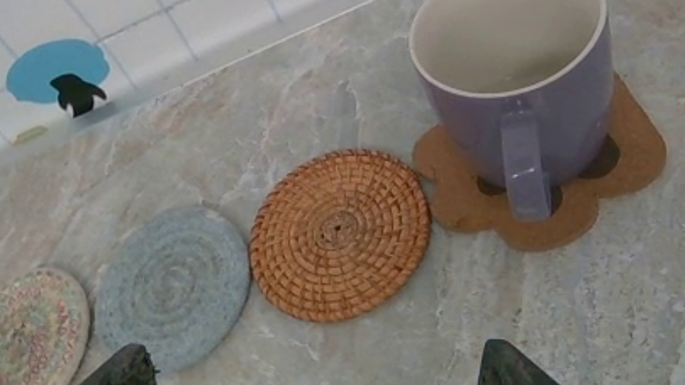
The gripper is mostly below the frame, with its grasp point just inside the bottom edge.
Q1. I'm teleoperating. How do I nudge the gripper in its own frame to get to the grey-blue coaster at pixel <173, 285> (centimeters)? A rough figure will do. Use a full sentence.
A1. It's 8 cm to the left, 18 cm down and 24 cm forward in the gripper's frame.

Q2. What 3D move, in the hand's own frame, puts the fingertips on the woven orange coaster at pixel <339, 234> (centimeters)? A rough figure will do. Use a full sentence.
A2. It's 2 cm to the right, 14 cm down and 24 cm forward.

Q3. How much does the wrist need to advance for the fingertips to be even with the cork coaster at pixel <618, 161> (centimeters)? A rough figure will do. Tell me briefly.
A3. 22 cm forward.

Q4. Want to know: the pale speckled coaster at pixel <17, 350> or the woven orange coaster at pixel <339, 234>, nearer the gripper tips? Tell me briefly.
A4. It would be the woven orange coaster.

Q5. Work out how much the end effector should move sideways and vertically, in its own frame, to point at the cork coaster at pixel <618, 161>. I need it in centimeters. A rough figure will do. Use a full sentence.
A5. Move the gripper 15 cm to the right and 8 cm down.

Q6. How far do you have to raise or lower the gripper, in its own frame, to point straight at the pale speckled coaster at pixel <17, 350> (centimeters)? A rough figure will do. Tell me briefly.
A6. Shift 23 cm down.

